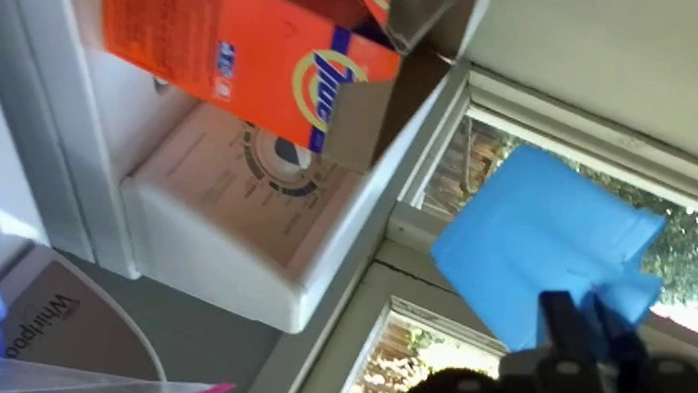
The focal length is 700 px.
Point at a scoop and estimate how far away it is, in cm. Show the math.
Position in the image: (539, 235)
Endpoints: (491, 332), (613, 194)
Size in pixels = sqrt((613 - 491)^2 + (332 - 194)^2) = 184 px
Physical size ≈ 4.7 cm
Depth = focal length * physical size / size in pixels = 700 * 4.7 / 184 = 17.9 cm
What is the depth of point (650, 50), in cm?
114.2
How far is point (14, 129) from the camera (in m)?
0.551
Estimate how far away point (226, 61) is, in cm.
49.0
